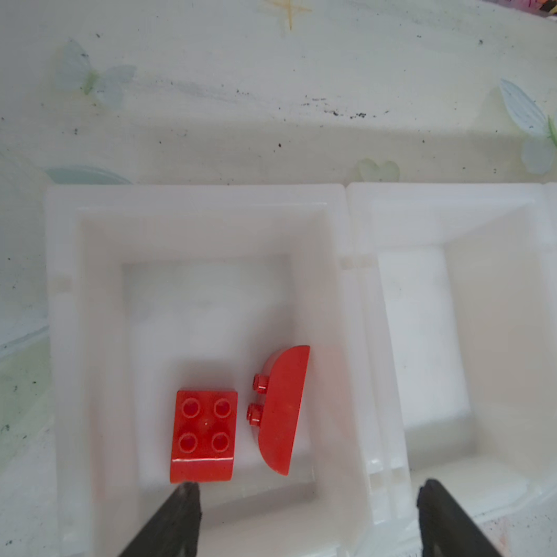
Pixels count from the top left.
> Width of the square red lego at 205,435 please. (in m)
0.031 m.
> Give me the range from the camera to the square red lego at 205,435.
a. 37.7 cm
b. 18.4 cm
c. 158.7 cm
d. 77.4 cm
b. 18.4 cm
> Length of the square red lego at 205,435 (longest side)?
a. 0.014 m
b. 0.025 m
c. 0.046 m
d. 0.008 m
c. 0.046 m
